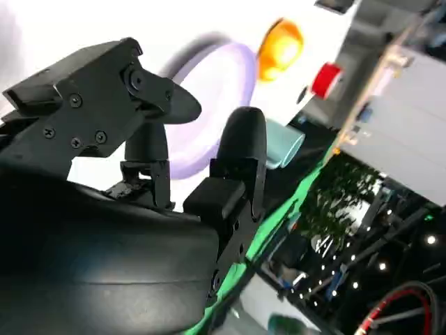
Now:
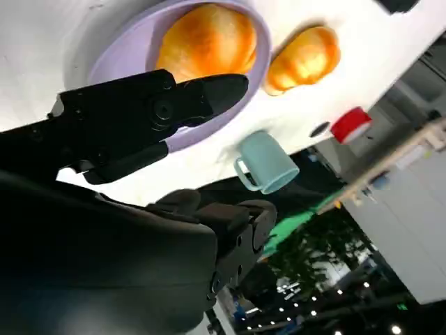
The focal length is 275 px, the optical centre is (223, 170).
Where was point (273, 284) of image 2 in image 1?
[307, 247]
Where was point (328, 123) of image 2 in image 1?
[307, 86]
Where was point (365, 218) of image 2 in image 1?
[365, 152]
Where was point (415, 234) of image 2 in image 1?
[414, 148]
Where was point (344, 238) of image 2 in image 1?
[353, 178]
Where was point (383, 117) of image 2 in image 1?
[347, 59]
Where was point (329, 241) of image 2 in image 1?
[341, 187]
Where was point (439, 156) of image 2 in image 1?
[407, 72]
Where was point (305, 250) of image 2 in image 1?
[323, 204]
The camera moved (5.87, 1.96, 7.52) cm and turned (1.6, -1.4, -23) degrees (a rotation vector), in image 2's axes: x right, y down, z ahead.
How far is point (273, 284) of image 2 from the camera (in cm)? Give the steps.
In image 1: (307, 247)
Lens distortion: small
Corrected for the turn = (307, 247) rotated by (-1.6, 1.4, 23) degrees = (276, 284)
Parallax in x = 276 - 273 = 3 px, too small to triangulate
Estimated depth ≈ 323.0 cm
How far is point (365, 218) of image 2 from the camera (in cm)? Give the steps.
In image 1: (365, 152)
Lens distortion: small
Corrected for the turn = (365, 152) rotated by (-1.6, 1.4, 23) degrees = (368, 218)
Parallax in x = 368 - 365 = 3 px, too small to triangulate
Estimated depth ≈ 238.8 cm
